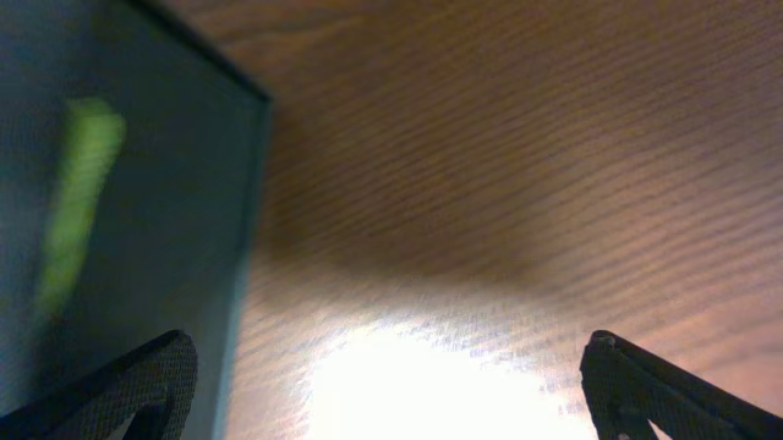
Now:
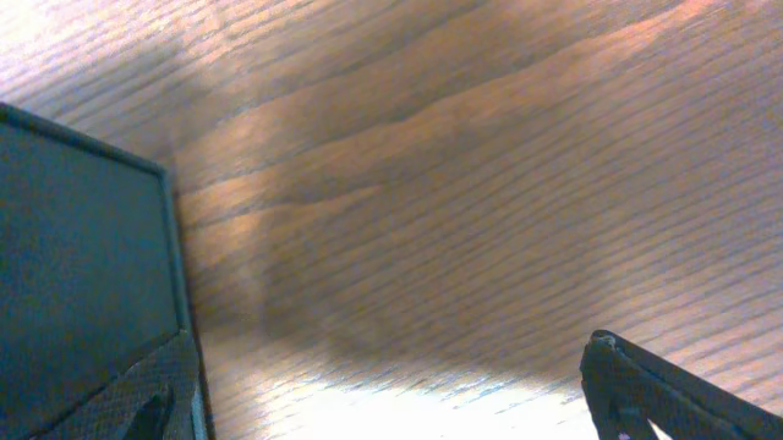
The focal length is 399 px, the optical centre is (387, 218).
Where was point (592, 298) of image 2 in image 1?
[548, 121]
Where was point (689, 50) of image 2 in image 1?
out of view
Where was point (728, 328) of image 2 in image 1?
[659, 146]
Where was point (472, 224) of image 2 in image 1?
[446, 54]
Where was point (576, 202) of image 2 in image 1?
[541, 35]
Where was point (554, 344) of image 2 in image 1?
[512, 160]
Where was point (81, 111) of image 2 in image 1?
out of view
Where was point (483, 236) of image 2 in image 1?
[455, 65]
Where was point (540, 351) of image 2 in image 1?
[499, 167]
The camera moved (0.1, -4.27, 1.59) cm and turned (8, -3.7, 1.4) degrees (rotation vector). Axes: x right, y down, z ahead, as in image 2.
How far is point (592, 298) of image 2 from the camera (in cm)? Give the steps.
Match in image 1: (548, 121)
Lens distortion: small
With the camera's turn undone = (548, 121) rotated by (-8, 3.7, -1.4) degrees = (573, 172)
Parallax in y = 172 - 298 = -126 px
Pixels from centre = 172 - 218 = -46 px
Depth = (focal length · move down - pixels from centre · move ahead) / parallax = (399 · (-4.27) - (-46) · 1.59) / (-126) = (-1703.73 - (-73.14)) / (-126) = -1630.59 / (-126) = 12.9 cm
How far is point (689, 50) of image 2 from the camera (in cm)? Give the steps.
Match in image 1: out of view, so can't triangulate
Estimated depth ≈ 13.5 cm
